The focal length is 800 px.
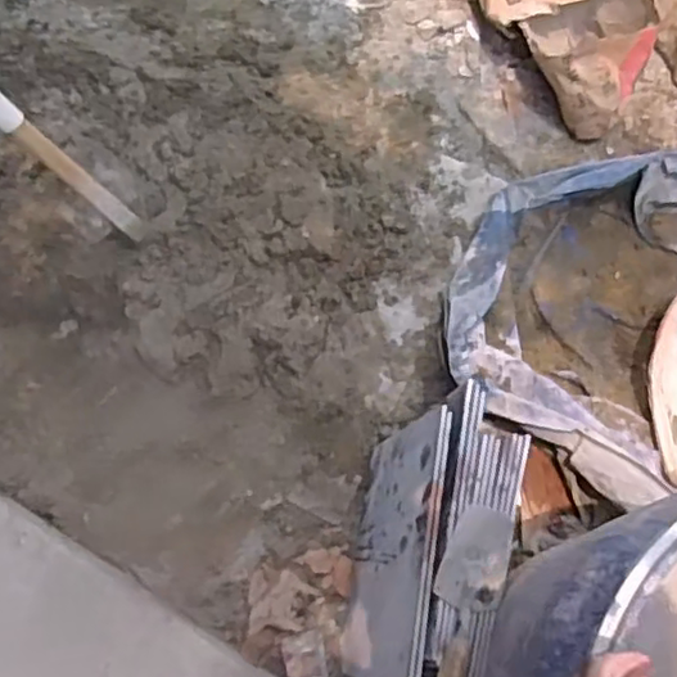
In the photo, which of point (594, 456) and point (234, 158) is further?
point (234, 158)

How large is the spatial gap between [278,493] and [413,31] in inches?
41.48

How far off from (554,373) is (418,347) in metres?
0.27

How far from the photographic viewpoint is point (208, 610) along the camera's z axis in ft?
4.74

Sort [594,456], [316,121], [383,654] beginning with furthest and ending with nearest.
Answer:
[316,121] > [594,456] > [383,654]

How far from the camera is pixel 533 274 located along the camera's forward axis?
156.8 centimetres

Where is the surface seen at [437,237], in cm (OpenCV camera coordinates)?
(20.2, -20.7, 161.2)

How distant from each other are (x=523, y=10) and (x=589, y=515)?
1.00m

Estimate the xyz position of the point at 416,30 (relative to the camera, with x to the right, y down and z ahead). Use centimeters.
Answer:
(17.8, -69.9, 177.1)

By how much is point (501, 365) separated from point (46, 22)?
1.31m

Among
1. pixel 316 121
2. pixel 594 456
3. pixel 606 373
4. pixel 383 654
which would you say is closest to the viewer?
pixel 383 654

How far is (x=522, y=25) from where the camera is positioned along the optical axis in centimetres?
159.2

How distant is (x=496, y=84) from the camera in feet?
5.59

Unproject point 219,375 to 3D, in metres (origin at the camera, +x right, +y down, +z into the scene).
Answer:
(-0.220, 0.068, 1.513)

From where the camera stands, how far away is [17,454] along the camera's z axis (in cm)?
154.0

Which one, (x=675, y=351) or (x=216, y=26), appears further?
(x=216, y=26)

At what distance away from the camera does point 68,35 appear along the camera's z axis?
1.77m

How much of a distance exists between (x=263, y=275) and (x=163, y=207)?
0.24 meters

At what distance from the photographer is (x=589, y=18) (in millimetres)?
1711

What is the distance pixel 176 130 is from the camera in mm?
1611

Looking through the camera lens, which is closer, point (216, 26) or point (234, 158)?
point (234, 158)

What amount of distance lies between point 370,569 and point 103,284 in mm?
723

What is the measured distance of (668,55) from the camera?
172.7 cm
